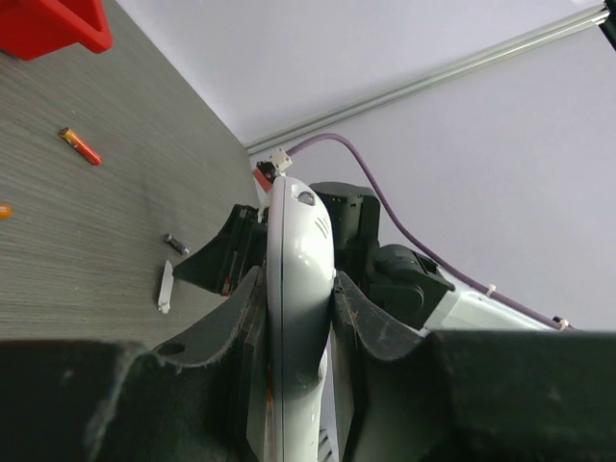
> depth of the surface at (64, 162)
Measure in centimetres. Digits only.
33.6
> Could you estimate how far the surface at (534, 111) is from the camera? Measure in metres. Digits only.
0.880
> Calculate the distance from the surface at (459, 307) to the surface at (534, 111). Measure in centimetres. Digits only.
73.3
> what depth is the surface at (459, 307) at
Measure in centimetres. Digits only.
37.0
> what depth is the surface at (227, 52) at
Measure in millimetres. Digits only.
709
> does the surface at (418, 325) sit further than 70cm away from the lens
no
